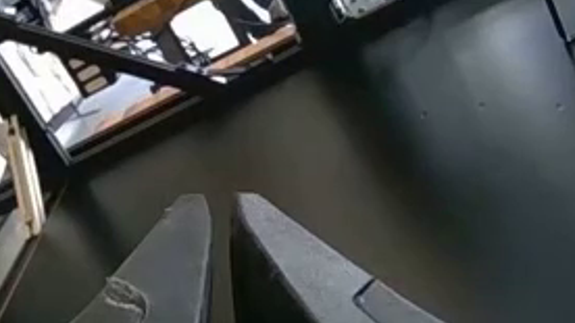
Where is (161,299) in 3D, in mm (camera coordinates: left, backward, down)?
(13, -70, 14)

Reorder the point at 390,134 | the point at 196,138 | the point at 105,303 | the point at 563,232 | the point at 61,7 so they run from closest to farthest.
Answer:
1. the point at 105,303
2. the point at 563,232
3. the point at 390,134
4. the point at 196,138
5. the point at 61,7

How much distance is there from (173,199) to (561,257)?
35.5 centimetres

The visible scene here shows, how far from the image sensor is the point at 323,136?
1.951 feet

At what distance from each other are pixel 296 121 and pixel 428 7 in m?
0.210

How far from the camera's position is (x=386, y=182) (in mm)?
486

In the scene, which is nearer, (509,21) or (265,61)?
(509,21)

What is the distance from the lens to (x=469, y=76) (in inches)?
22.34

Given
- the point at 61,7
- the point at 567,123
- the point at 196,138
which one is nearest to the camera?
the point at 567,123

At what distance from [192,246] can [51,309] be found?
51.3cm

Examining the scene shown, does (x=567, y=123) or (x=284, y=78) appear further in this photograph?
(x=284, y=78)

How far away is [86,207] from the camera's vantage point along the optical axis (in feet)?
2.322

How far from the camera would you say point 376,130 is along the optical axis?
21.98 inches

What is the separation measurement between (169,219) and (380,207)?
0.380m

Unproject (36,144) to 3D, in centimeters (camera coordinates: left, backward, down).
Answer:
(30.5, -78.9, -1.9)

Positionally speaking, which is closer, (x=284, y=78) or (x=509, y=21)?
(x=509, y=21)

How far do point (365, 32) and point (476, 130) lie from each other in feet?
0.962

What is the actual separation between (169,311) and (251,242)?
0.079 feet

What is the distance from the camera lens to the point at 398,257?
411mm

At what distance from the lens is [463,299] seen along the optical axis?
36.4cm

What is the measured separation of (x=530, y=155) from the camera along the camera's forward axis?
44.2cm

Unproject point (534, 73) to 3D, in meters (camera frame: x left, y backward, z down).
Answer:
(-0.174, -0.523, -0.064)

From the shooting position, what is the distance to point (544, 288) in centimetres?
34.8
